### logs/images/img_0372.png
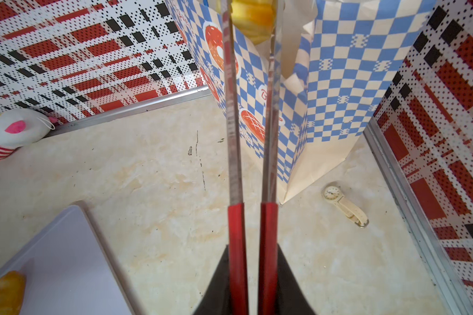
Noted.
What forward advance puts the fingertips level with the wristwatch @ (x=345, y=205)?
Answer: Around 16.7 cm.
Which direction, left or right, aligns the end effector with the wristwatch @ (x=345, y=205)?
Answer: Right.
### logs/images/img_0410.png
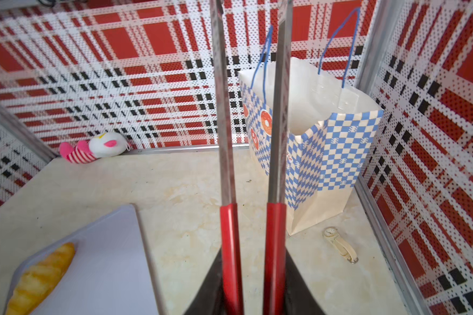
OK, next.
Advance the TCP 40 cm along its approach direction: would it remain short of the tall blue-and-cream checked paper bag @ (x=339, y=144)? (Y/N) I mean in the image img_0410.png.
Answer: N.
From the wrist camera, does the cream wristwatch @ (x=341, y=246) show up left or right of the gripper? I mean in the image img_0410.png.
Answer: Right.
